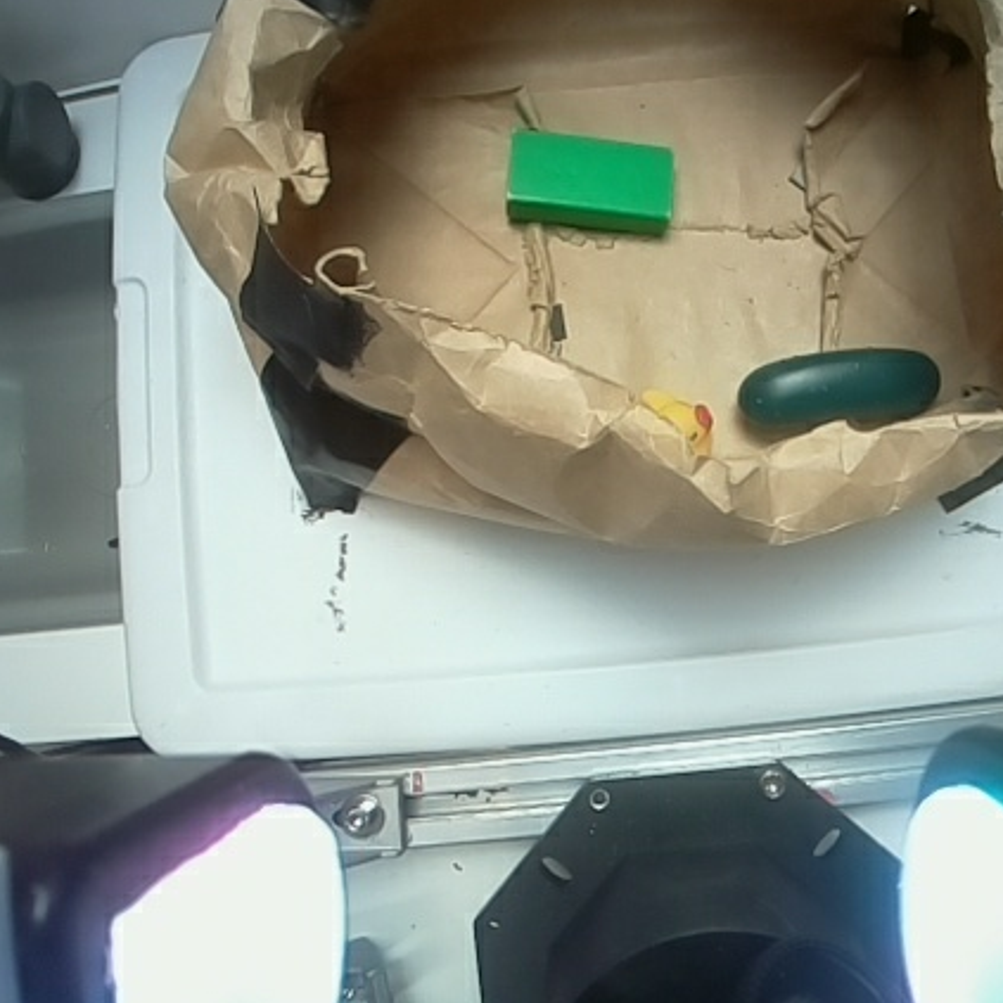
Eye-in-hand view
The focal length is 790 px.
**Please report the distance between the lens and the green block.**
29.6 cm.

**Would you mind estimating how wide the green block is?**
3.7 cm.

**Report the longest visible dimension of the green block.**
6.4 cm.

**Where along the depth axis is the white lid, counting from the camera?**
30.3 cm.

